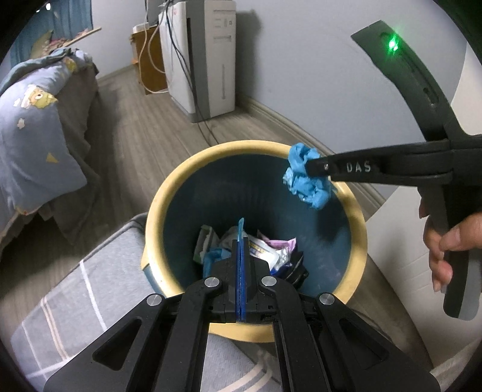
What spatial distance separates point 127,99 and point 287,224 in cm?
141.8

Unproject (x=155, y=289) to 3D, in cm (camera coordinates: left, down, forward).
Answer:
(8.6, 9.1, 15.6)

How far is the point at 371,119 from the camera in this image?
0.38 metres

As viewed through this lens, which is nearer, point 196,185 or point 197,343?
point 197,343

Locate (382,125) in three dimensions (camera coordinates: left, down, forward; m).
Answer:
(-0.380, -0.200, 0.362)

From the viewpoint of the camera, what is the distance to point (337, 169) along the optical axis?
11.4 cm

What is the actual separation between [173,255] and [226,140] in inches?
22.73

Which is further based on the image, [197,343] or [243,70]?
[243,70]

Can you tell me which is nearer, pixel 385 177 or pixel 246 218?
pixel 385 177

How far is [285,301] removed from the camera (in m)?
0.07

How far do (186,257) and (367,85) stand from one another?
1.890 ft

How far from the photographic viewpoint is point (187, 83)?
24.76 inches

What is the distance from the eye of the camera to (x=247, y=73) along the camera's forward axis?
714 millimetres

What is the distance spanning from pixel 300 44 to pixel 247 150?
1.610 ft

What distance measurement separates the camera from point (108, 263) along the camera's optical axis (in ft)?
0.60

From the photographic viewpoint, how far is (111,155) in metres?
0.66

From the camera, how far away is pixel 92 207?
19.54 inches
